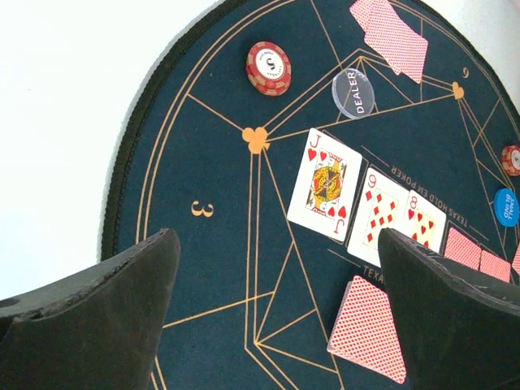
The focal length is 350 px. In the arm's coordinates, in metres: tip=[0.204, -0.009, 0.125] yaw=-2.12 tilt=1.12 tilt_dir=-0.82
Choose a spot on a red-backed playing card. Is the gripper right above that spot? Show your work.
Red-backed playing card: pixel (362, 341)
Going straight down, the gripper lands at: (197, 244)
Error right in the image ~ 0.152 m
Error up in the image ~ -0.084 m
Image right, in the arm's axes = (cos(yaw), sin(yaw)) = (cos(-2.12), sin(-2.12)) = (-0.522, -0.853)
Image up, in the arm's axes = (-sin(yaw), cos(yaw)) = (0.853, -0.522)
Move = error right * image right + error up * image up = 0.152 * (-0.522, -0.853) + (-0.084) * (0.853, -0.522) = (-0.151, -0.086) m
Goal = tip + move = (0.204, -0.009) + (-0.151, -0.086) = (0.053, -0.095) m
Length of the move = sqrt((-0.151)**2 + (-0.086)**2) = 0.174 m
Lined up (within 0.02 m)? 0.174 >= 0.02, so no
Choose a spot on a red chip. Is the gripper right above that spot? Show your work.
Red chip: pixel (269, 68)
Going straight down, the gripper lands at: (197, 244)
Error right in the image ~ 0.051 m
Error up in the image ~ 0.145 m
Image right, in the arm's axes = (cos(yaw), sin(yaw)) = (cos(-2.12), sin(-2.12)) = (-0.522, -0.853)
Image up, in the arm's axes = (-sin(yaw), cos(yaw)) = (0.853, -0.522)
Move = error right * image right + error up * image up = 0.051 * (-0.522, -0.853) + 0.145 * (0.853, -0.522) = (0.097, -0.119) m
Goal = tip + move = (0.204, -0.009) + (0.097, -0.119) = (0.301, -0.128) m
Length of the move = sqrt(0.097**2 + (-0.119)**2) = 0.154 m
Lined up (within 0.02 m)? 0.154 >= 0.02, so no
